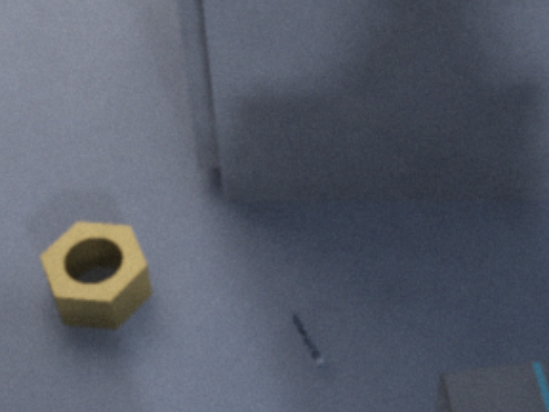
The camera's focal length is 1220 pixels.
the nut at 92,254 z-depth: 0.52 metres
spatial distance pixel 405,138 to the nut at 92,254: 0.14 metres
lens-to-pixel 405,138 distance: 0.51 metres
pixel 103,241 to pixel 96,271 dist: 0.02 metres
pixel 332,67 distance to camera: 0.48 metres
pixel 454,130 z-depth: 0.51 metres
